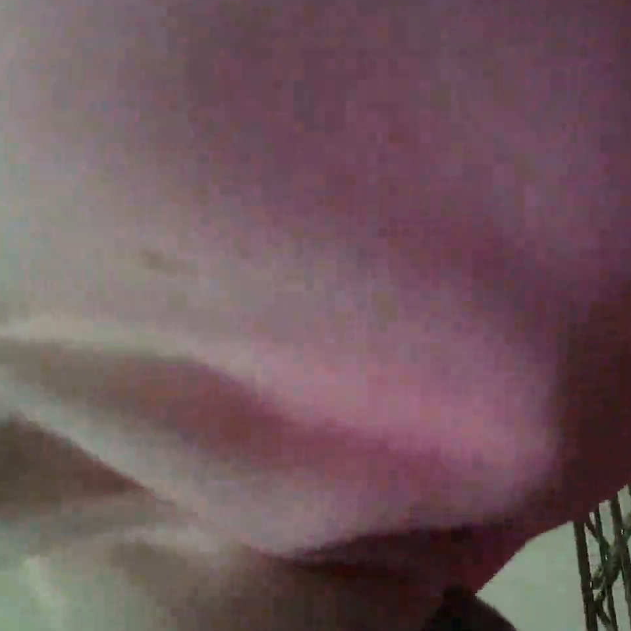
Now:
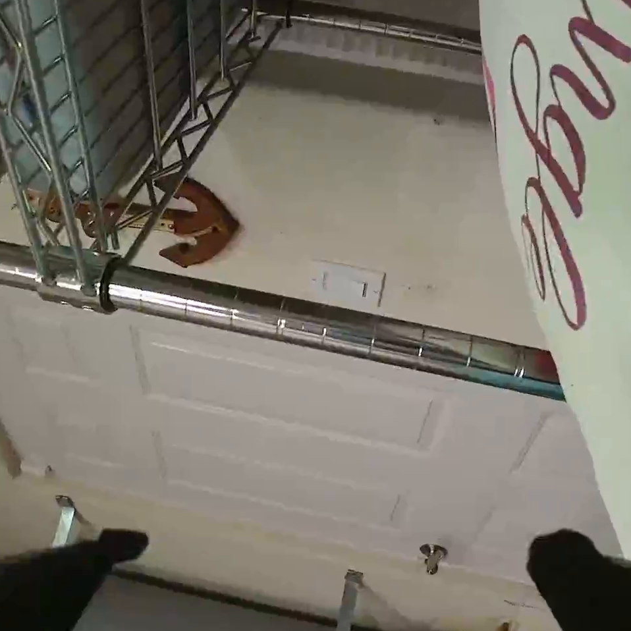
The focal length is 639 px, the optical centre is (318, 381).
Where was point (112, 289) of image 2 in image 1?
out of view
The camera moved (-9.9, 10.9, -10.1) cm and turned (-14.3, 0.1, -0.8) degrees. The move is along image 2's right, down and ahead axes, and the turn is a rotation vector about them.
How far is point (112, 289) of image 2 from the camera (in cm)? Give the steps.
Match in image 1: out of view, so can't triangulate
Depth: about 36.1 cm
